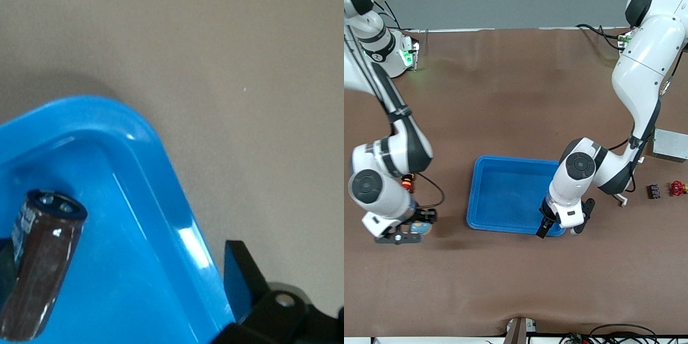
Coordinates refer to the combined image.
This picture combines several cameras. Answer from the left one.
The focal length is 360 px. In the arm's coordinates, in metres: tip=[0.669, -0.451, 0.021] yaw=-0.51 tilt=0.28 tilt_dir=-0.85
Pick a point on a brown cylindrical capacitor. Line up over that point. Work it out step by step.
Brown cylindrical capacitor: at (39, 266)
Where the gripper would land: (110, 238)
Gap right in the picture ≈ -0.035 m
Gap up in the picture ≈ 0.007 m (as if seen from straight overhead; perspective puts the point's pixel below the landing spot)
Picture right, in the arm's axes = (cos(yaw), sin(yaw)) = (cos(-0.51), sin(-0.51)) = (0.873, -0.488)
Picture up, in the arm's axes = (-sin(yaw), cos(yaw)) = (0.488, 0.873)
Move = gap right × picture right + gap up × picture up = -0.035 × (0.873, -0.488) + 0.007 × (0.488, 0.873) = (-0.027, 0.023) m
Goal = tip + move = (0.669, -0.451) + (-0.027, 0.023) = (0.642, -0.428) m
Distance to move = √((-0.027)² + 0.023²) = 0.035 m
Lined up before moving (within 0.02 m)? 0.035 ≥ 0.02, so no
